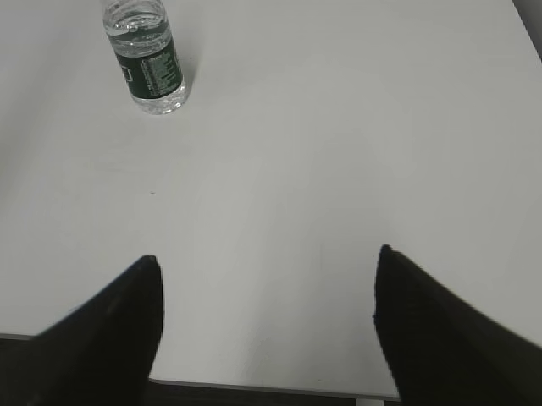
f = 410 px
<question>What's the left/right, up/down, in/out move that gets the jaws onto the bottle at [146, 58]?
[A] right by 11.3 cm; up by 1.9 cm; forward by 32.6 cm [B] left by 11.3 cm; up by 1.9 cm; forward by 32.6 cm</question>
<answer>B</answer>
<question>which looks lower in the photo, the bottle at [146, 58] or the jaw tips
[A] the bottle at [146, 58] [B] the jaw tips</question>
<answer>B</answer>
